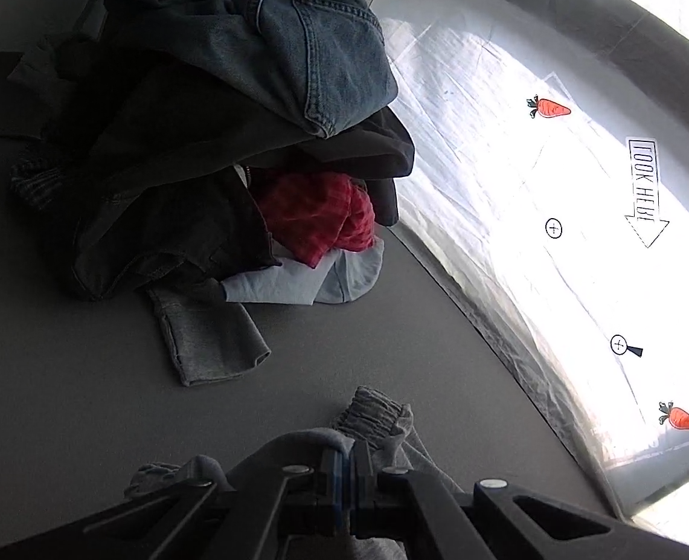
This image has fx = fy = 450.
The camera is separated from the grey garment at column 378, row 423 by 374 millimetres.
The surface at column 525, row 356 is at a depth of 641 millimetres.
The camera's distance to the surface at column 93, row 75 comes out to 336 millimetres.
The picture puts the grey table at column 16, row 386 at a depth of 255 millimetres.
